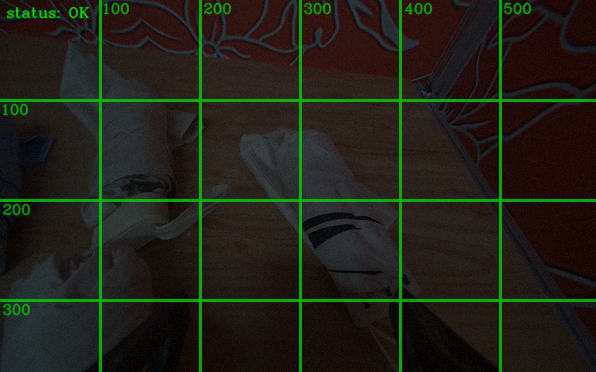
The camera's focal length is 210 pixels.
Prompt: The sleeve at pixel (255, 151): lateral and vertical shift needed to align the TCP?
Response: Needs 0.041 metres to the left and 0.013 metres up to point at the sleeve at pixel (255, 151).

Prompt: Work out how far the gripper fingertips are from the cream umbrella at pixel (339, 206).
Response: Close to 0.083 metres.

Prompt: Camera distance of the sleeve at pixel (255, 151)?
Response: That's 0.227 metres.

